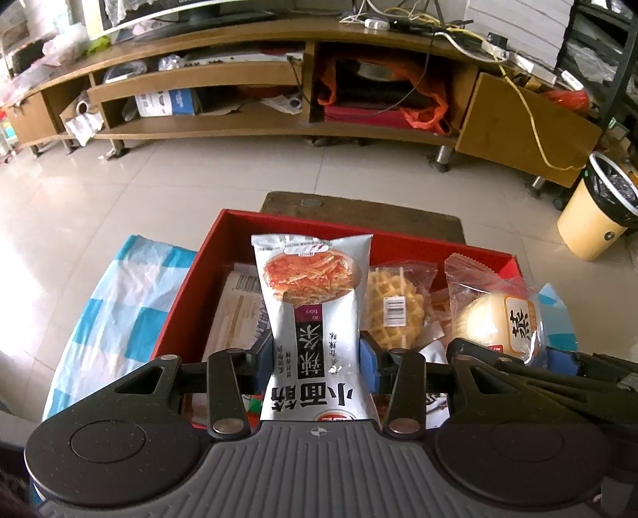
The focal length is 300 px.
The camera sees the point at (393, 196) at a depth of 758mm.
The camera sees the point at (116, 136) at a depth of 751mm.
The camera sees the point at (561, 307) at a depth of 284mm.
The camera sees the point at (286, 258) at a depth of 150mm.
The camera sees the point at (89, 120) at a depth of 729mm.
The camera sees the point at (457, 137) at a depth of 691mm.
